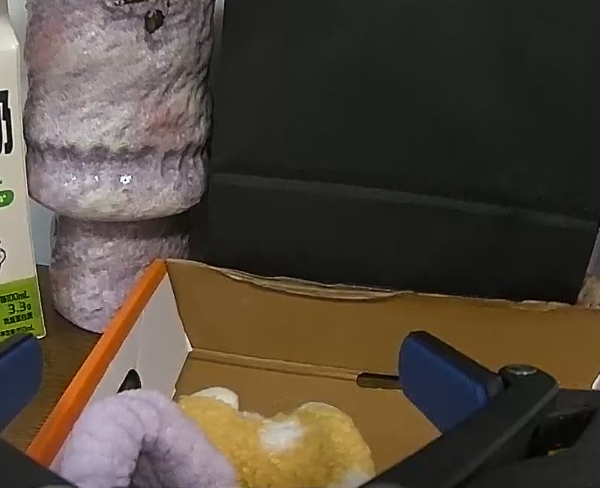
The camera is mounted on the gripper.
So how far is the purple fluffy towel roll at <142, 450> from the spot at <334, 132>? Answer in centimeters. The distance is about 20.7 cm.
In this picture, how far from the camera is the spot at <4, 199>? Answer in centimeters. Depth: 30.3 cm.
Given the spot at <133, 115> and the purple fluffy towel roll at <142, 450>, return the one farther from the camera. The spot at <133, 115>, I'd say.
What's the camera depth reading for the yellow plush toy at <283, 440>? Answer in centimeters. Close to 22.9 cm.
how far away is the spot at <345, 14> from the camera in this shot
Answer in centimeters. Estimated at 29.3 cm.
whats closer to the camera the spot at <247, 371> or the spot at <160, 456> The spot at <160, 456> is in front.
Find out if the spot at <1, 219> is farther than 10 cm from the camera
Return a boolean. true
